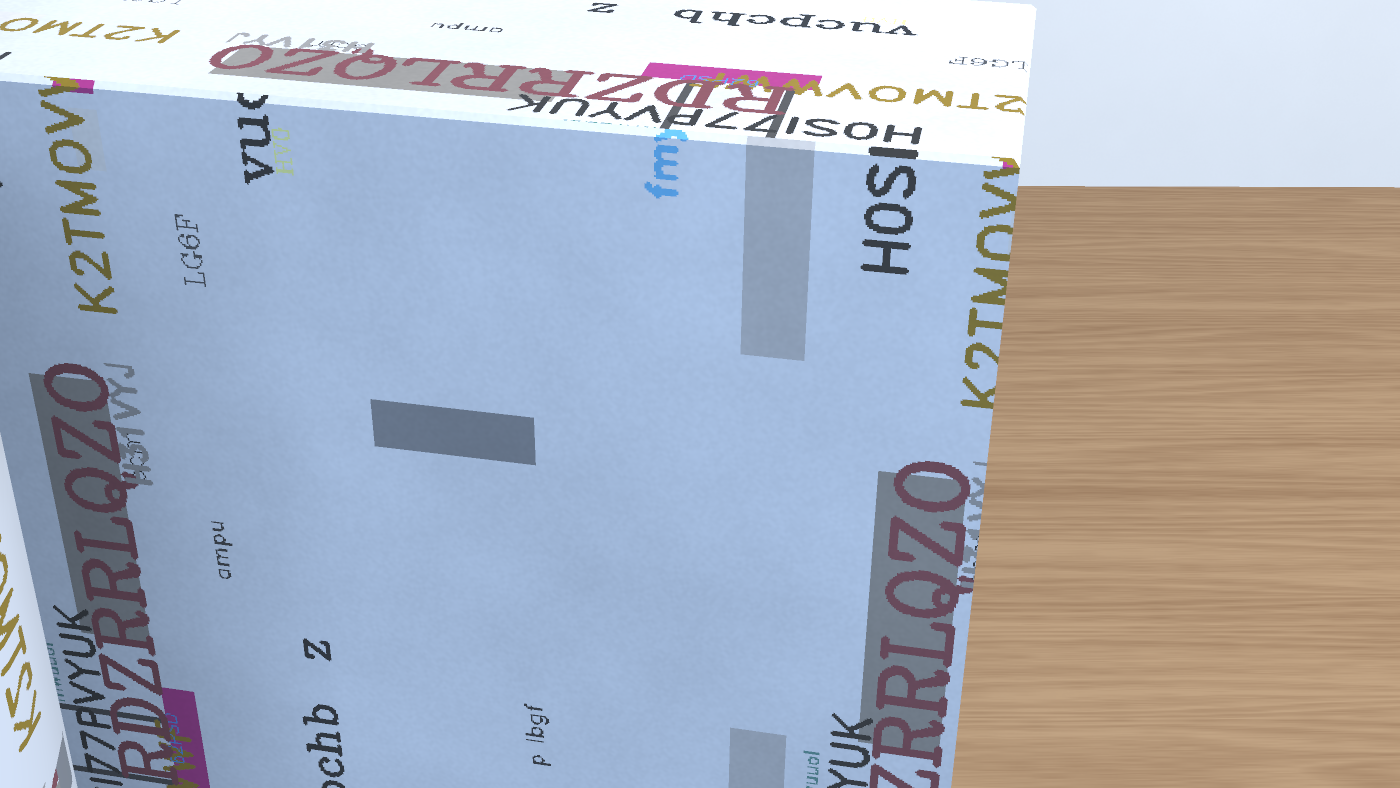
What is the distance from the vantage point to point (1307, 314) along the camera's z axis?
509 mm

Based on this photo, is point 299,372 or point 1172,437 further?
point 1172,437

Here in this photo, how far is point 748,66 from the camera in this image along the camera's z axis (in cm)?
22.5

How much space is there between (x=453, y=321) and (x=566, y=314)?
0.050ft

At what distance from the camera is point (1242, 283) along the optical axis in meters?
0.53

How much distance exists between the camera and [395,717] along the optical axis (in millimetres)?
259

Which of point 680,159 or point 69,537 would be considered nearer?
point 680,159

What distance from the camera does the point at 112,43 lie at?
0.23m

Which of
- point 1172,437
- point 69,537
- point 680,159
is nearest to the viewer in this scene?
point 680,159

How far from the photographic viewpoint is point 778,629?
23.7 centimetres

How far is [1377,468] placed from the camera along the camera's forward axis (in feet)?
1.43

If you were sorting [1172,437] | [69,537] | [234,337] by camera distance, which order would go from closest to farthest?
[234,337] → [69,537] → [1172,437]

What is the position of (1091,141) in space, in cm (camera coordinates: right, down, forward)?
(16.4, -10.6, 73.1)

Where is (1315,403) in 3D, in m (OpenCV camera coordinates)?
(0.163, 0.003, 0.464)

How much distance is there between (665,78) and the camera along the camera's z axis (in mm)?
221

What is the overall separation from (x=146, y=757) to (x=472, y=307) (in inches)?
4.07

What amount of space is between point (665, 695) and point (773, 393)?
2.08 inches

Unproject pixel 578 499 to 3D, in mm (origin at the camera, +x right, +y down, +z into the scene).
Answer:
(-16, 14, 233)

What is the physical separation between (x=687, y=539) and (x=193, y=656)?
82mm

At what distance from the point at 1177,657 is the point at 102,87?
251 mm

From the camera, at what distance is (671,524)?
23.2cm

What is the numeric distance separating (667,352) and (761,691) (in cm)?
5.4

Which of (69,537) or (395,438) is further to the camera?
(69,537)
